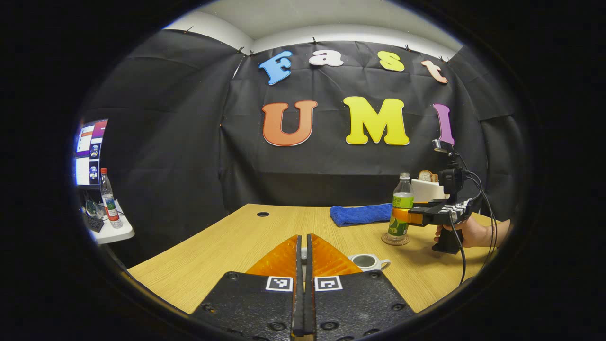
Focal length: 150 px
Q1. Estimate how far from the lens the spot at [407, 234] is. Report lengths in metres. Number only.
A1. 0.354

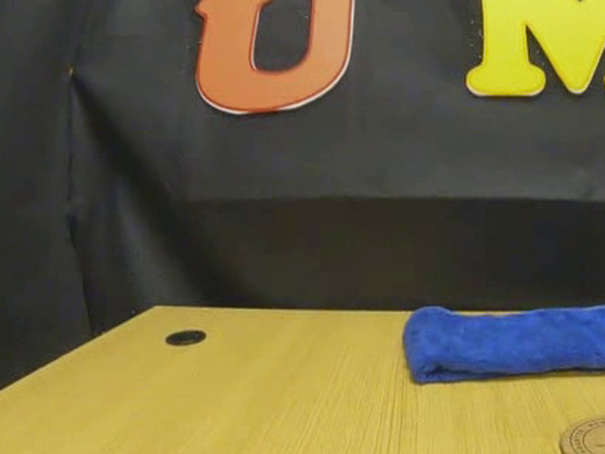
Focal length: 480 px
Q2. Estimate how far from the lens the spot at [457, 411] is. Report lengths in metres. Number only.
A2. 0.343

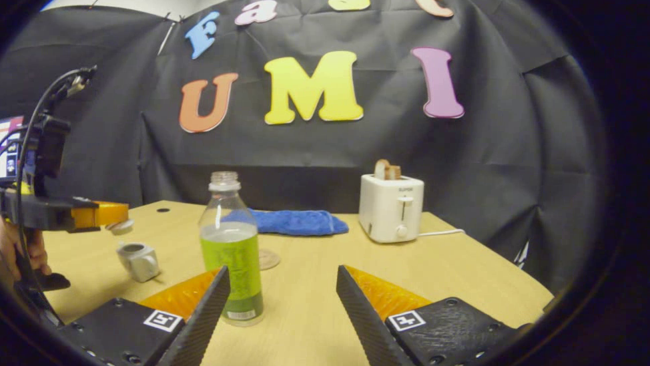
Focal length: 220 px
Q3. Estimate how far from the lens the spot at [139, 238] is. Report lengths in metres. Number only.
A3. 0.399

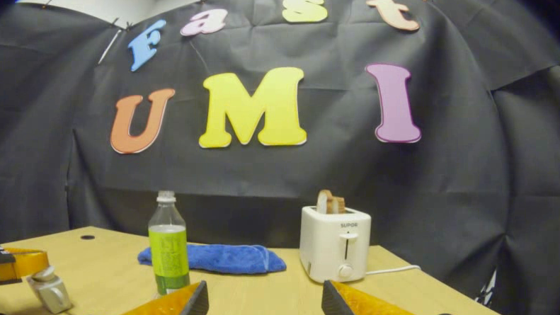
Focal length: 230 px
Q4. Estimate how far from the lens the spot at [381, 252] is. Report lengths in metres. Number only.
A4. 0.563

